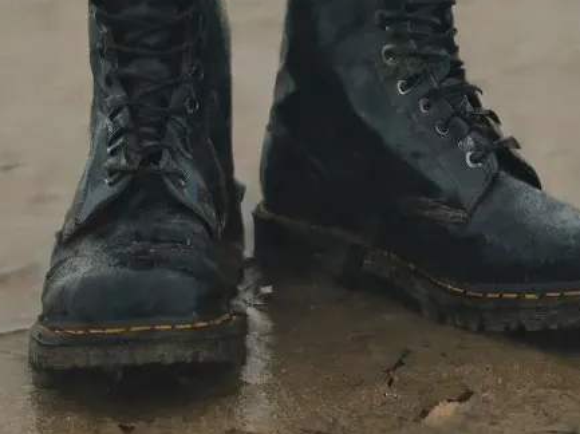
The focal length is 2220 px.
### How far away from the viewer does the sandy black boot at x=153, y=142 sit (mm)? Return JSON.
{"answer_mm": 1209}

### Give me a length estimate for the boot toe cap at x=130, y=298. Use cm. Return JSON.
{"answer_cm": 9.4}

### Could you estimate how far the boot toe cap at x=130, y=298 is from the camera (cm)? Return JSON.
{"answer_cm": 112.8}

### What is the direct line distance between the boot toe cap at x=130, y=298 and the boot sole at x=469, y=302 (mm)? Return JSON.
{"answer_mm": 198}

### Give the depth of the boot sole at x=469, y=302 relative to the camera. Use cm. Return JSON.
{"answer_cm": 121.5}

